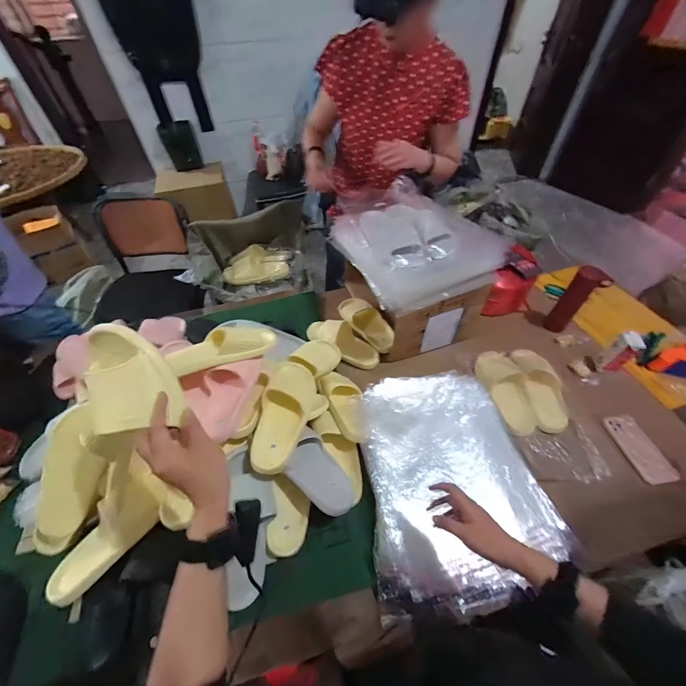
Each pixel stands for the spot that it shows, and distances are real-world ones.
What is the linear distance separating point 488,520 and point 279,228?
1.093 meters

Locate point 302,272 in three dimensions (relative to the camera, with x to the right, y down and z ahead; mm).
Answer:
(-161, -277, 1228)

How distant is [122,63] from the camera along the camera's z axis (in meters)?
1.595

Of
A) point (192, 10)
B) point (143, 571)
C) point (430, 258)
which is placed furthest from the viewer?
point (192, 10)

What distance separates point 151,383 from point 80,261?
2.369m

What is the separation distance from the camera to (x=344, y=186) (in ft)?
3.662

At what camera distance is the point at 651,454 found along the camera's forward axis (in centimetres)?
71.0

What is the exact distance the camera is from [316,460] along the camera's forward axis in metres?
0.659

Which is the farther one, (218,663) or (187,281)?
(187,281)

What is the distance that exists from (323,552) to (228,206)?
1.855 meters

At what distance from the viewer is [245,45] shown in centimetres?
168.3

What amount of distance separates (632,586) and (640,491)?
222mm

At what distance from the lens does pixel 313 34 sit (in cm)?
166.6

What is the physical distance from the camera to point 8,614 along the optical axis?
0.543m

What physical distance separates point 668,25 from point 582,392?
210.8 centimetres

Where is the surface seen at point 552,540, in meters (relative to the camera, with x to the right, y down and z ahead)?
(0.385, 0.363, 0.573)

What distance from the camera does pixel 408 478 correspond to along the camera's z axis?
2.158ft

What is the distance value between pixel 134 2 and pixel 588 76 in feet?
8.288

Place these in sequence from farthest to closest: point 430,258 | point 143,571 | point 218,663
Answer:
1. point 430,258
2. point 143,571
3. point 218,663

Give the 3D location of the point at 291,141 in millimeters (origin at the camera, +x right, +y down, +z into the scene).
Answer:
(-336, -1310, 2027)

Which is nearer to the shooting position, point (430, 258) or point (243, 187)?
point (430, 258)

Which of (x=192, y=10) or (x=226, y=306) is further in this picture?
(x=192, y=10)

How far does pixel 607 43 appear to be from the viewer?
1787 mm
